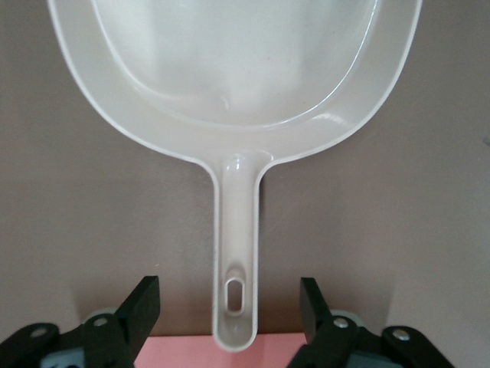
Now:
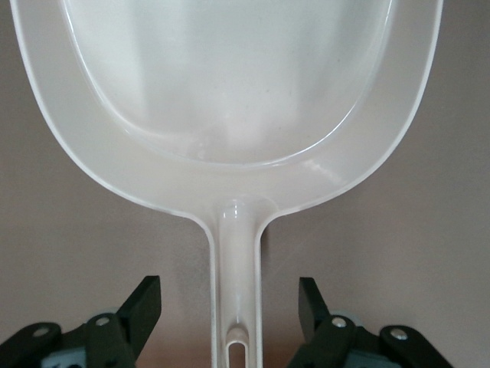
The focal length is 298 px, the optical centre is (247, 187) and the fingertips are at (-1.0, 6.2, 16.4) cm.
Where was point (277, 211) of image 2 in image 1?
[275, 160]
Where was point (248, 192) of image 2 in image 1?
[249, 147]
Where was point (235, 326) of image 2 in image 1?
[234, 266]
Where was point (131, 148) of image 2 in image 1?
[143, 106]
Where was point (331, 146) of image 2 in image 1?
[323, 111]
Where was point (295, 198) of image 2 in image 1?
[291, 151]
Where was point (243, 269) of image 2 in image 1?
[243, 214]
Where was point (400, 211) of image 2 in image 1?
[384, 175]
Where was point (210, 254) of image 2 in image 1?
[215, 196]
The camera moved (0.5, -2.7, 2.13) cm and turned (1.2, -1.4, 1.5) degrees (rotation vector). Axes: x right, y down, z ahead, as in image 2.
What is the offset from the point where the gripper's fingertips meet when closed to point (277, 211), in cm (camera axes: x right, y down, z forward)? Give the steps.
In image 1: (275, 160)
Lens distortion: small
Corrected for the turn = (275, 160) rotated by (-1.2, 1.4, -1.5) degrees = (282, 165)
Disparity in y = 165 - 211 = -46 px
Pixels from centre = 165 - 187 = -22 px
Depth = (focal length × move down - pixels from centre × move ahead) / disparity = (298 × (-2.7) - (-22) × 2.13) / (-46) = (-804.6 - (-46.86)) / (-46) = -757.74 / (-46) = 16.5 cm
Right of the camera = (x - centre x) × depth / focal length = (277 - 247) × 16.5 / 298 = 1.7 cm
Down from the camera = (y - centre y) × depth / focal length = (211 - 187) × 16.5 / 298 = 1.3 cm
From the fingertips = (right, down, depth) - fingertips = (1.7, 1.3, 16.5) - (-1.0, 6.2, 16.4) = (2.7, -4.9, 0.1) cm
Between the fingers? no
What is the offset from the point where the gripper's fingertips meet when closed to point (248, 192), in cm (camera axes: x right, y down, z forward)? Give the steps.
In image 1: (249, 147)
Lens distortion: small
Corrected for the turn = (249, 147) rotated by (-1.2, 1.4, -1.5) degrees = (255, 153)
Disparity in y = 153 - 192 = -39 px
Pixels from centre = 153 - 187 = -34 px
Depth = (focal length × move down - pixels from centre × move ahead) / disparity = (298 × (-2.7) - (-34) × 2.13) / (-39) = (-804.6 - (-72.42)) / (-39) = -732.18 / (-39) = 18.8 cm
Right of the camera = (x - centre x) × depth / focal length = (248 - 247) × 18.8 / 298 = 0.1 cm
Down from the camera = (y - centre y) × depth / focal length = (192 - 187) × 18.8 / 298 = 0.3 cm
From the fingertips = (right, down, depth) - fingertips = (0.1, 0.3, 18.8) - (-1.0, 6.2, 16.4) = (1.1, -5.9, 2.4) cm
Between the fingers? no
